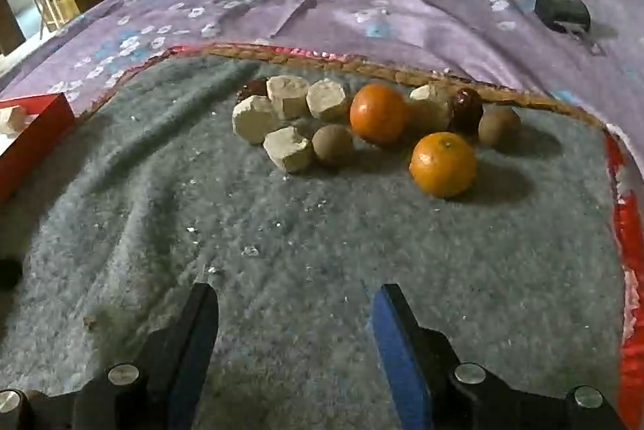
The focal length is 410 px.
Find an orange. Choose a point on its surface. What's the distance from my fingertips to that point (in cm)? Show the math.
Where the fingertips would meet: pixel (293, 305), depth ≈ 12.9 cm
Orange: pixel (443, 167), depth ≈ 18.9 cm
Forward = object depth - fingertip depth = 18.9 - 12.9 = 6.0 cm
Right of the fingertips ≈ 7.3 cm
Down from the fingertips ≈ -4.8 cm
Straight-line distance = √(forward² + right² + down²) = √(6.0² + 7.3² + (-4.8)²) = 10.6 cm
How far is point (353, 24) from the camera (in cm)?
34.7
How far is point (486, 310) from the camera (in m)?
0.157
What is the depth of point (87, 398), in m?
0.066
